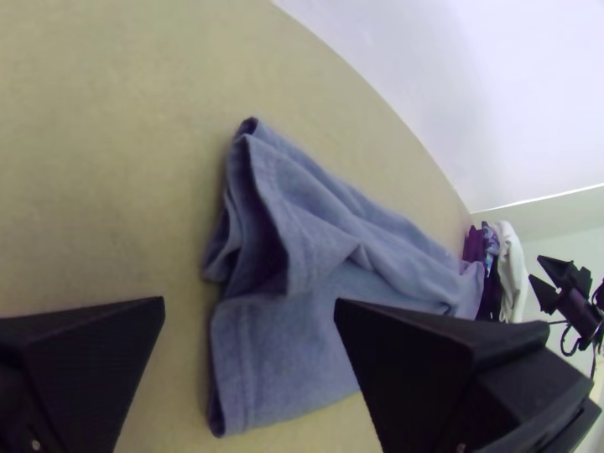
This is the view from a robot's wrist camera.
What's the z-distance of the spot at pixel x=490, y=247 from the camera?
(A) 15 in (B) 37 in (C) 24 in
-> (C) 24 in
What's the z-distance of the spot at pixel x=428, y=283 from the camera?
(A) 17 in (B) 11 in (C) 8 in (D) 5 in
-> (B) 11 in
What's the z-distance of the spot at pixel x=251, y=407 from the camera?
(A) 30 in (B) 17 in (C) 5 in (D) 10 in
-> (C) 5 in
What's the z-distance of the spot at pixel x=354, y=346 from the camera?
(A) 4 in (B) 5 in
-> (A) 4 in
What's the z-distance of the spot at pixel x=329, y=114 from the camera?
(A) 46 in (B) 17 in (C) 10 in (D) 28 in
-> (C) 10 in
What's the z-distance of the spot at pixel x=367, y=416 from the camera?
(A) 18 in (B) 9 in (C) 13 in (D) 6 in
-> (B) 9 in
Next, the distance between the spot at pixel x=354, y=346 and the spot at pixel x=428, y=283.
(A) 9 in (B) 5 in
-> (A) 9 in
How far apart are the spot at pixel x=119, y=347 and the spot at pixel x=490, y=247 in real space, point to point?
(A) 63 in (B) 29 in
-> (B) 29 in
